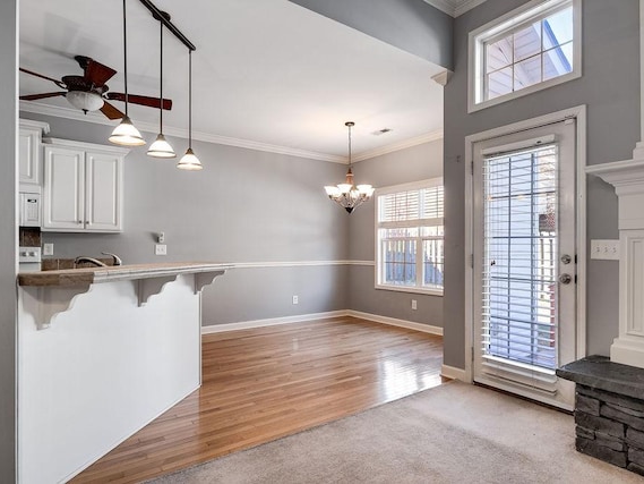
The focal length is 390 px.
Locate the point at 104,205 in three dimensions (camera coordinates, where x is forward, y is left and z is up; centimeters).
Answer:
(451, 243, 41)

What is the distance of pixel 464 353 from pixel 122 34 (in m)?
3.75

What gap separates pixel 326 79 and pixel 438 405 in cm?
298

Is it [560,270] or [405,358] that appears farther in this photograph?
[405,358]

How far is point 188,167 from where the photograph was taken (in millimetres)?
3412

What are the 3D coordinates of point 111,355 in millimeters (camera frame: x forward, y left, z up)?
(2344, 1224, -660)

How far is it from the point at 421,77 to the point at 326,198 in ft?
10.5

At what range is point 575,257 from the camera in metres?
2.64

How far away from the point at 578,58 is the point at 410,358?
3002mm

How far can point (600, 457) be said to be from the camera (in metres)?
2.09

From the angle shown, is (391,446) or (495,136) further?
(495,136)

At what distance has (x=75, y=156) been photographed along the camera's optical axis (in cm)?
432

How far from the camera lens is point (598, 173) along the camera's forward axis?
2374 millimetres

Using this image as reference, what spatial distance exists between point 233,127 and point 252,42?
221 cm

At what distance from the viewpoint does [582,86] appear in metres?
2.63

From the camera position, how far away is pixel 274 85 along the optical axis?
12.8ft

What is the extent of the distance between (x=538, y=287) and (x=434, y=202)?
2752 mm

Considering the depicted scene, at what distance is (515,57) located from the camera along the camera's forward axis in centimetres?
312

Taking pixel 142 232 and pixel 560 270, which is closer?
pixel 560 270

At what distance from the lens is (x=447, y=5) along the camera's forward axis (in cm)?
342

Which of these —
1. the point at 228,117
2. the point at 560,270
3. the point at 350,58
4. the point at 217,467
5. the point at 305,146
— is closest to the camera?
the point at 217,467

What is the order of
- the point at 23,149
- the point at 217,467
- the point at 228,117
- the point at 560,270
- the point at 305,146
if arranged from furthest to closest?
the point at 305,146
the point at 228,117
the point at 23,149
the point at 560,270
the point at 217,467

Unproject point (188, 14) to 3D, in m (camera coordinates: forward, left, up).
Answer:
(2.76, 0.92, 1.58)
